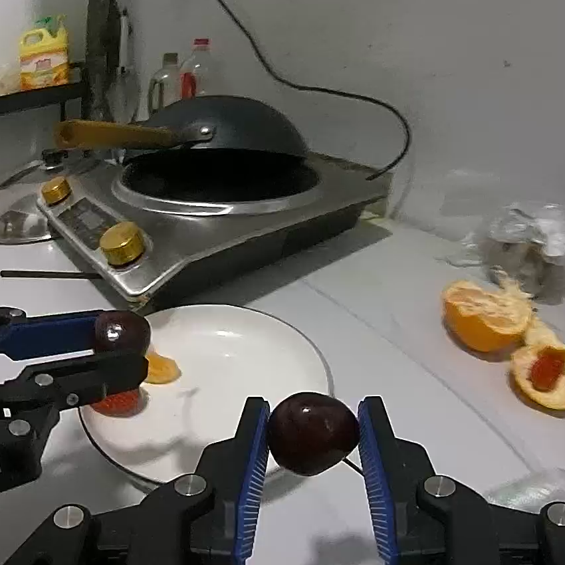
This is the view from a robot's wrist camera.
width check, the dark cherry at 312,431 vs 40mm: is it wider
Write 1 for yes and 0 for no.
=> 0
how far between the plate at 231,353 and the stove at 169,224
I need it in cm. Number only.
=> 15
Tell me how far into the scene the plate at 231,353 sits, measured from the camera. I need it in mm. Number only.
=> 337
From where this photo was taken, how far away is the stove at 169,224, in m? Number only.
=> 0.38
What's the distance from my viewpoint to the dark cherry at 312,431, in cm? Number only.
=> 11
